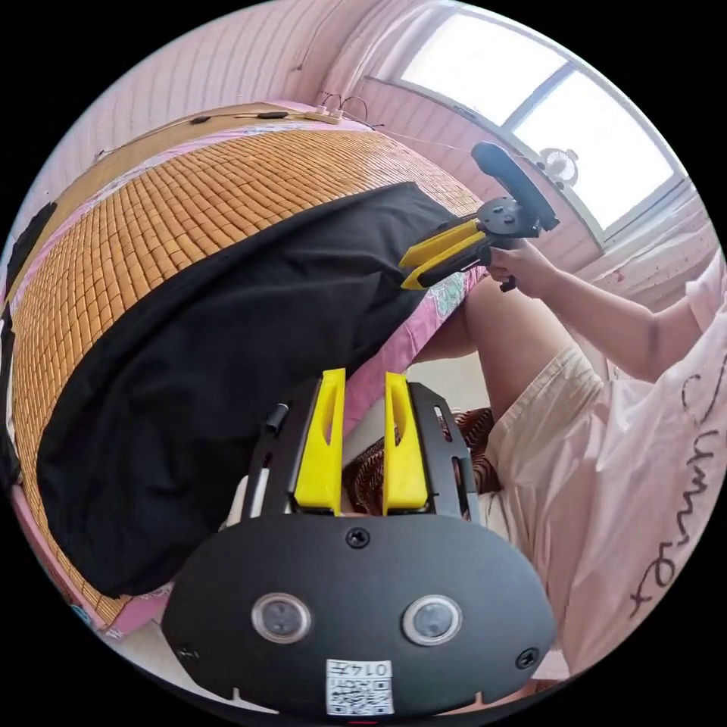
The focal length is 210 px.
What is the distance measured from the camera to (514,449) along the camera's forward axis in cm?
27.3

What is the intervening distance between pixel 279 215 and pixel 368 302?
25.2 cm

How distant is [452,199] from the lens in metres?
0.598

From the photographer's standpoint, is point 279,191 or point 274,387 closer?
point 274,387

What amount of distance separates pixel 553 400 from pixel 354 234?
429mm

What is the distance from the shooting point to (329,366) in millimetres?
248

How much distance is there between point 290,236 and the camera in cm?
28.6

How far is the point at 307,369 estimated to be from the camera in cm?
23.7

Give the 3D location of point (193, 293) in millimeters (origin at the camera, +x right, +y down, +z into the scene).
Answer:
(-221, -97, 208)

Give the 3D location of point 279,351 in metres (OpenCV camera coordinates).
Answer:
(-0.100, -0.020, 0.229)

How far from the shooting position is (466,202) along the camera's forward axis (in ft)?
2.101

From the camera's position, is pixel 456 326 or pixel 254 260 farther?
pixel 456 326

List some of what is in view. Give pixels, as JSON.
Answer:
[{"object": "bamboo mat", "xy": [151, 204]}]

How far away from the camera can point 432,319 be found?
14.95 inches

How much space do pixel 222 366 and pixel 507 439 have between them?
0.408 meters

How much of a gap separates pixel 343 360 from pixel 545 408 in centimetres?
30.8

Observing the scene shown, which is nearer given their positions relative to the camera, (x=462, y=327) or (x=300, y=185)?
(x=300, y=185)

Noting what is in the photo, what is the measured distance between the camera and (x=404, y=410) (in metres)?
0.096
